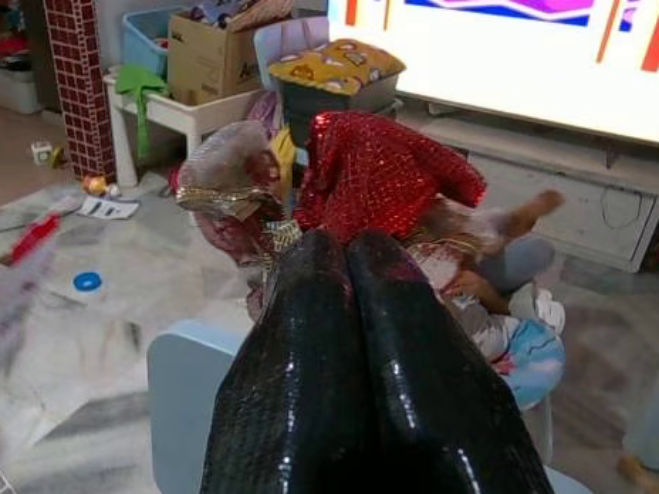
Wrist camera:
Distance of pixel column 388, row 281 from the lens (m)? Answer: 0.076 m.
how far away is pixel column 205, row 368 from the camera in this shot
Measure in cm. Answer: 47.4 cm.
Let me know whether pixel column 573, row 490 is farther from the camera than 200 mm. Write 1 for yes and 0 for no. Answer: 1
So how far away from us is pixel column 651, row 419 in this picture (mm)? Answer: 1119 mm.
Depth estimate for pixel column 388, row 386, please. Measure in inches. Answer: 2.5 in.
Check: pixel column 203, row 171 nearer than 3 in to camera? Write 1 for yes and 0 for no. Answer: 0
